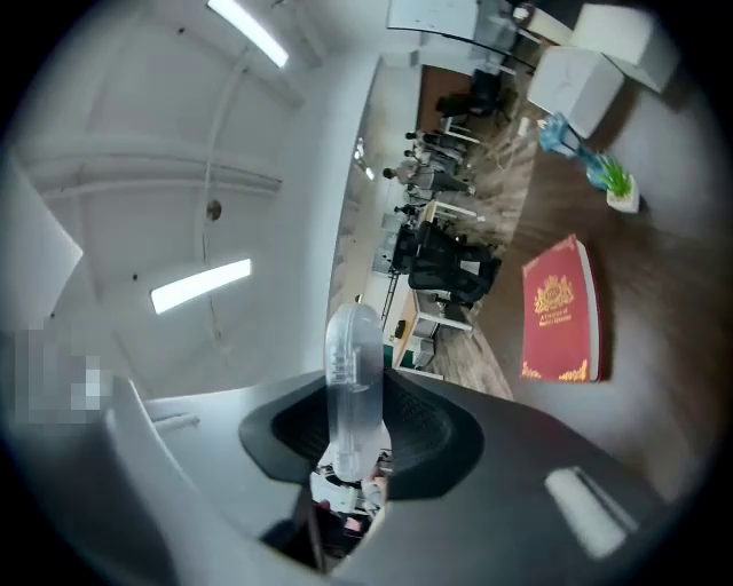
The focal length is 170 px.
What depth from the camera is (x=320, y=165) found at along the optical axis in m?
2.397

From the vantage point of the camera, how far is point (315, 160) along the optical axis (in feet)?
7.795

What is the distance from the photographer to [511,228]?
1.443 metres

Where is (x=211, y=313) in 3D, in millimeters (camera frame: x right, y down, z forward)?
(-2553, 410, 2232)

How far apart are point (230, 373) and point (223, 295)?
1729 mm

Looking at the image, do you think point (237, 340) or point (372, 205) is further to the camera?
point (372, 205)

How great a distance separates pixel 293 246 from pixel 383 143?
4469 mm

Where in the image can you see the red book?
(559,309)

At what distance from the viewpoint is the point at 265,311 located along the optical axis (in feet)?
11.866

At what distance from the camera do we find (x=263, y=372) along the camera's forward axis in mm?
3945

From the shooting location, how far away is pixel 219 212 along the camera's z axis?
4.144ft

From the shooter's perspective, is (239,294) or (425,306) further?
(239,294)

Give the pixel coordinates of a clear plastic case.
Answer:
(346, 345)

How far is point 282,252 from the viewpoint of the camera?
304.3 cm

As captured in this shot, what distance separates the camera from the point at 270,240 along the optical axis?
2.994 metres

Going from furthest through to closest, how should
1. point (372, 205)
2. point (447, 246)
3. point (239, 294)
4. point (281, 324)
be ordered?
point (372, 205)
point (281, 324)
point (239, 294)
point (447, 246)

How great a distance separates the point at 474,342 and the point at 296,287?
3.110 meters

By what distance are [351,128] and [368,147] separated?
3.221m

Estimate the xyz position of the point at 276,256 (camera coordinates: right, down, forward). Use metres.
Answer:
(-1.763, -0.607, 3.092)
